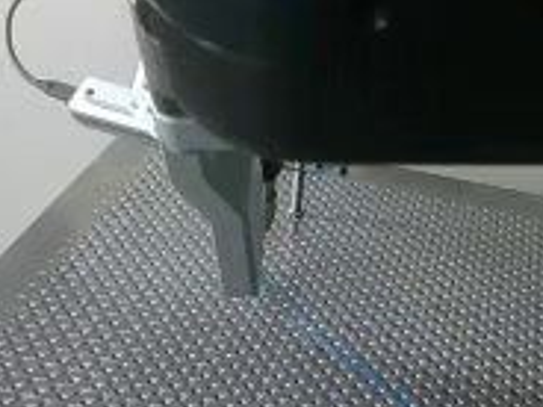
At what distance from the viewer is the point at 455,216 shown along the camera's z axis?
1.038 m

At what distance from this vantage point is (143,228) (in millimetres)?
968

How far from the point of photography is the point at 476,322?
86.9 centimetres

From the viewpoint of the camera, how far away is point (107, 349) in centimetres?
80.4

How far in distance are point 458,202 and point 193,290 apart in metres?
0.366

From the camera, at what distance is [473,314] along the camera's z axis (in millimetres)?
881

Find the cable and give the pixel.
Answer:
(349,364)

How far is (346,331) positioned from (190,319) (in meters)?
0.147

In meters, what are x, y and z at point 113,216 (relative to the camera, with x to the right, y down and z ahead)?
(-0.169, 0.015, 0.982)

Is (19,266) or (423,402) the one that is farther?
(19,266)

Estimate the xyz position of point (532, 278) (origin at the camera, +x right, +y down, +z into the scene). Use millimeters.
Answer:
(280, 81, 942)

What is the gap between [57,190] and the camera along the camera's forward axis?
6.220 ft

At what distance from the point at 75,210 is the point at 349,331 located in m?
0.337

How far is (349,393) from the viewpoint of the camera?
0.774 m

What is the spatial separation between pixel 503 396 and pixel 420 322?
11.6cm

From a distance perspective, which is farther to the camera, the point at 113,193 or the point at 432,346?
the point at 113,193

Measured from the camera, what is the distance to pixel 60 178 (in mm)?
1879
